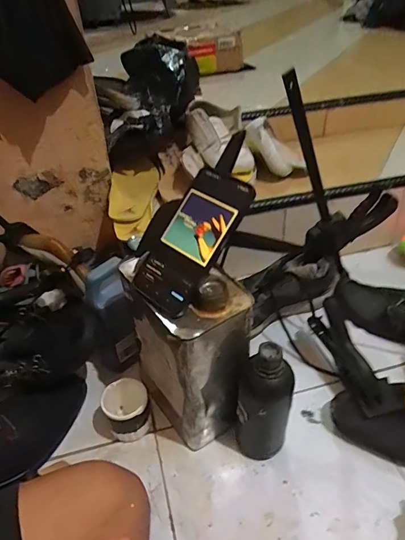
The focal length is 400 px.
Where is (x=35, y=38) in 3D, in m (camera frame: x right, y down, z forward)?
(-0.395, -0.548, 0.950)

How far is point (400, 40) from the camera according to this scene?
5.562 feet

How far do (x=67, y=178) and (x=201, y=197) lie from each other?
0.446 meters

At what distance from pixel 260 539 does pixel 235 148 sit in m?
0.464

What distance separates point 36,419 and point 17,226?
35.1 cm

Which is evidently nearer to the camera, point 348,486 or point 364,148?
point 348,486

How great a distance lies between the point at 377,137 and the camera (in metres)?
1.058

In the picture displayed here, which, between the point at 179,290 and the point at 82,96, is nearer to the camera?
the point at 179,290

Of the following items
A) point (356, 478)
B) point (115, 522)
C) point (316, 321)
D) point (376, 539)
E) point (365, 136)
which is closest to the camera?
point (115, 522)

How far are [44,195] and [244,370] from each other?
1.854 feet

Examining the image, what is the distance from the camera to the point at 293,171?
2.775ft

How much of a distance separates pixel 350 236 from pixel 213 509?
48.4 cm

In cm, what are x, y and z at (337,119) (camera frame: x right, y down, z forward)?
(34.2, -38.2, 102.0)

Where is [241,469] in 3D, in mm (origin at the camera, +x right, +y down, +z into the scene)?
(52, 267, 537)

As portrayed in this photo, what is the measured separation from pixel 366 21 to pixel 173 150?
1472 mm

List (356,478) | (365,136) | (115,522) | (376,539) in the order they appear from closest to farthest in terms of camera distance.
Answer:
(115,522), (376,539), (356,478), (365,136)

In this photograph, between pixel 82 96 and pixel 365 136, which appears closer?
pixel 82 96

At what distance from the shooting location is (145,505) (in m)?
0.410

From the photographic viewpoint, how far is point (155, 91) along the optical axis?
3.191ft

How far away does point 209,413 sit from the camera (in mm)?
513

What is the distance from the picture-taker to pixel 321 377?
642 millimetres

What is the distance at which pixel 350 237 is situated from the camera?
0.712 meters

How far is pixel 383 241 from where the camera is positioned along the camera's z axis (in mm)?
898
